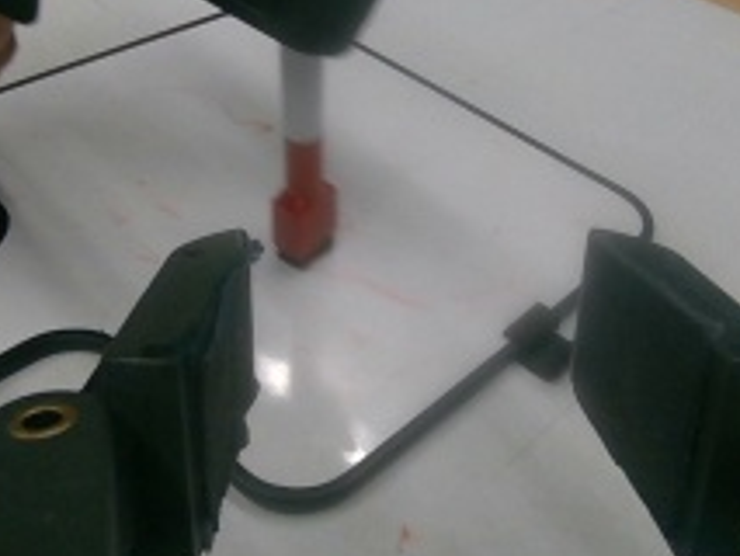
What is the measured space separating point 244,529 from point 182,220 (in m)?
0.101

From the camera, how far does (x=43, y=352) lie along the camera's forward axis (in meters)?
0.189

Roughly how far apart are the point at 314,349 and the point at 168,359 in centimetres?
12.1

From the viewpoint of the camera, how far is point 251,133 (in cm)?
26.2

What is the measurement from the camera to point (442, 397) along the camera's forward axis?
7.30 inches

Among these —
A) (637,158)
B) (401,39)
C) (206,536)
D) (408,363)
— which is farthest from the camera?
(401,39)

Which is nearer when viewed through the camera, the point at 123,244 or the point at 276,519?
the point at 276,519

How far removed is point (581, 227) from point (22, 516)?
7.99 inches

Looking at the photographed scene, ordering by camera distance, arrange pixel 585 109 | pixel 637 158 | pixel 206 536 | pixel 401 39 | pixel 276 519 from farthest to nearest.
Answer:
1. pixel 401 39
2. pixel 585 109
3. pixel 637 158
4. pixel 276 519
5. pixel 206 536

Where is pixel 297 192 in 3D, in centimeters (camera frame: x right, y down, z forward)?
(-1.9, -2.2, 19.5)

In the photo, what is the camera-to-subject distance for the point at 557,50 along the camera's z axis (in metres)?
0.325

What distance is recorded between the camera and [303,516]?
16.5cm

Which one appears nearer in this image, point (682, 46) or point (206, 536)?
point (206, 536)

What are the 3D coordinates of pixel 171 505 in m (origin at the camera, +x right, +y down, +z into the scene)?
(-0.020, 0.023, 0.077)

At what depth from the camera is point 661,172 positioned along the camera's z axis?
266mm

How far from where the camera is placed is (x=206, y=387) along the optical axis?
78 mm

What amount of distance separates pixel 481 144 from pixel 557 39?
0.318ft

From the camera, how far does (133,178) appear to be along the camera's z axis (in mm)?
240

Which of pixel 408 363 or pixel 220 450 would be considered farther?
pixel 408 363

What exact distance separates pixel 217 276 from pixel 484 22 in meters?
0.285

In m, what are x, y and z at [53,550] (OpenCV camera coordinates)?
(-0.024, 0.021, 0.057)

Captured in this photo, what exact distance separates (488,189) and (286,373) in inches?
3.92

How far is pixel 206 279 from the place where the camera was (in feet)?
0.295
